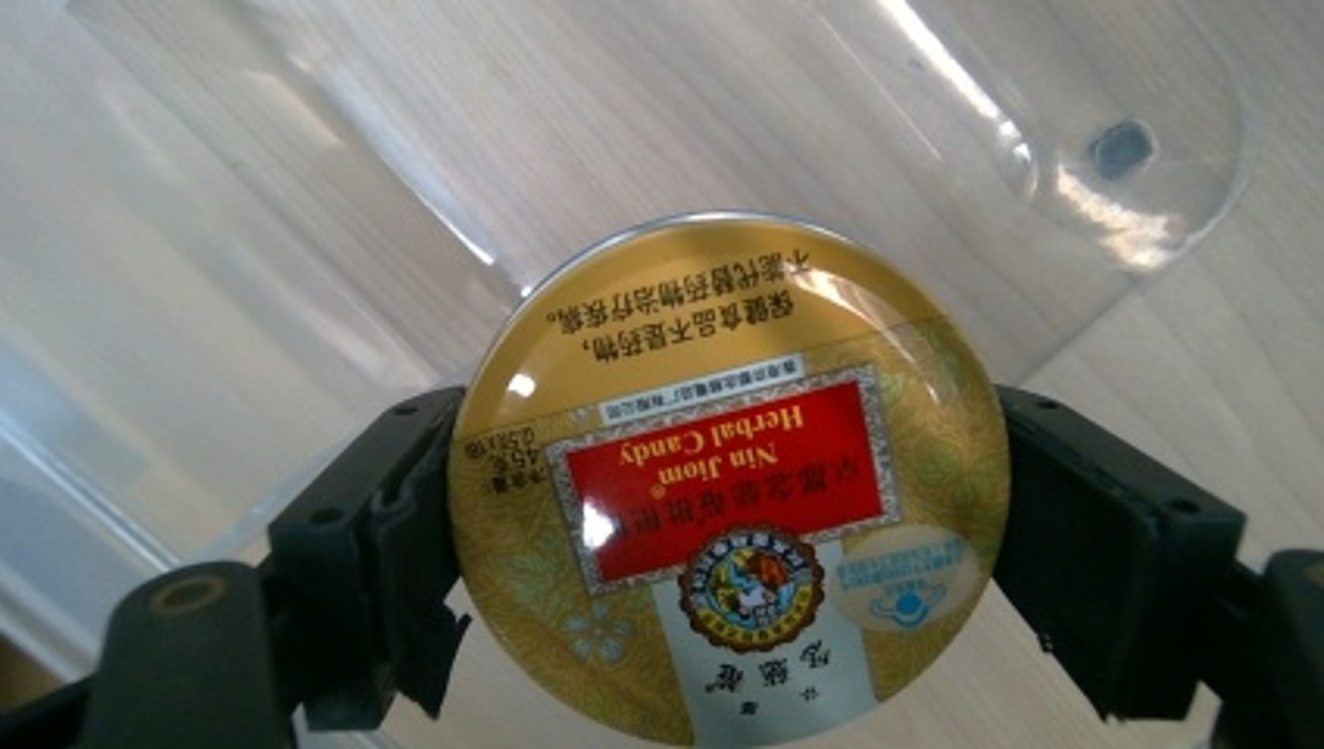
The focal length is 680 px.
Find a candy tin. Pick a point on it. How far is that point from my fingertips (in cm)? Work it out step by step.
Where the fingertips would meet: pixel (714, 414), depth ≈ 11.2 cm
Candy tin: pixel (729, 457), depth ≈ 7.6 cm
Ahead = object depth - fingertip depth = 7.6 - 11.2 = -3.6 cm
Right of the fingertips ≈ -0.1 cm
Down from the fingertips ≈ 0.3 cm
Total distance = √(ahead² + right² + down²) = √((-3.6)² + (-0.1)² + 0.3²) = 3.6 cm
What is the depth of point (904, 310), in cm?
7.5
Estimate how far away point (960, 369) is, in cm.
7.6
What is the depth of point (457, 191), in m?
0.157
